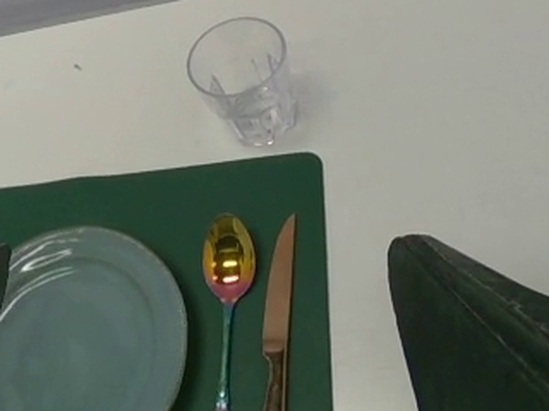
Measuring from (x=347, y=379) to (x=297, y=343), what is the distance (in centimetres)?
4.4

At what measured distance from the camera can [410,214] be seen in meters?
0.543

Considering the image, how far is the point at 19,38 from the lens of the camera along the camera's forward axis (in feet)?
2.456

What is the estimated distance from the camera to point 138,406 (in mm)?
500

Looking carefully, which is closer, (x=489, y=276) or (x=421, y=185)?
(x=489, y=276)

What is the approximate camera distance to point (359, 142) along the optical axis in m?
0.584

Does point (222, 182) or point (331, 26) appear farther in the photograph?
point (331, 26)

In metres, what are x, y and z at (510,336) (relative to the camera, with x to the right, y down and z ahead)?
(0.031, 0.017, 0.095)

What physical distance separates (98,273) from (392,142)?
0.271m

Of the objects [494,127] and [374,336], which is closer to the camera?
[374,336]

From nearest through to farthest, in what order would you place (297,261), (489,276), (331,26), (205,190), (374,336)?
(489,276) < (374,336) < (297,261) < (205,190) < (331,26)

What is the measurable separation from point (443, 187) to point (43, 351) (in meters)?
0.349

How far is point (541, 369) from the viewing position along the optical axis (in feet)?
0.286

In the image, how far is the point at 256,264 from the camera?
54.5cm

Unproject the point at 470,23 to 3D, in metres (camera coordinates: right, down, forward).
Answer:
(0.177, -0.166, 0.619)

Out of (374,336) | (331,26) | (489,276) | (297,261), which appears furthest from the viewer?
(331,26)

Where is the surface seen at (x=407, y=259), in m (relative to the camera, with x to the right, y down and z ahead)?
(0.026, 0.011, 0.140)

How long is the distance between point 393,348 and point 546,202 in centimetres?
16.0

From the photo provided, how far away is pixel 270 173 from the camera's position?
0.587 meters

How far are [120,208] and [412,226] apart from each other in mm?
254

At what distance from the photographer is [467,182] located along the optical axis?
1.791ft

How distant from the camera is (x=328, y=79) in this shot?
24.52 inches

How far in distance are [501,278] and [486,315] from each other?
14 millimetres
